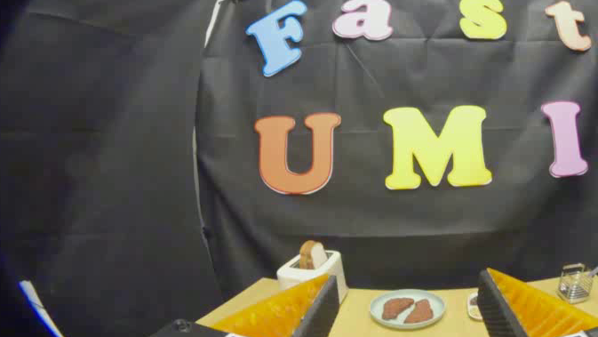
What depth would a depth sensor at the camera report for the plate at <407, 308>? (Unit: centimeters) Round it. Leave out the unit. 64
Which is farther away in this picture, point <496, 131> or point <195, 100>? point <195, 100>
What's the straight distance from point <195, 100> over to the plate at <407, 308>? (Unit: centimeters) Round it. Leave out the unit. 112
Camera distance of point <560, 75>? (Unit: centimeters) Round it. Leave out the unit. 67
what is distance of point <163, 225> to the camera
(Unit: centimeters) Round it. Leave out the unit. 97
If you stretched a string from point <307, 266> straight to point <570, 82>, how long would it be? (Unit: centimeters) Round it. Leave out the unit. 113
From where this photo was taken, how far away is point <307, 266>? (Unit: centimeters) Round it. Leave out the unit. 74
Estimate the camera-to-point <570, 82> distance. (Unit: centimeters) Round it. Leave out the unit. 64
